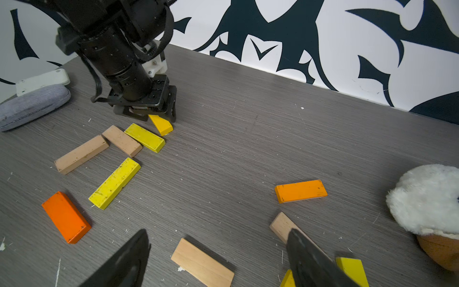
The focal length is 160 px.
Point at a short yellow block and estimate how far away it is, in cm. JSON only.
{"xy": [109, 189], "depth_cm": 28.4}
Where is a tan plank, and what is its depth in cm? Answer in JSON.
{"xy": [126, 144], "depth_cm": 33.7}
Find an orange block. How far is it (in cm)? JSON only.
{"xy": [67, 218], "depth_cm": 25.6}
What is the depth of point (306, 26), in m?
0.425
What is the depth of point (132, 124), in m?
0.365
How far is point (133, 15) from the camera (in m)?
0.206
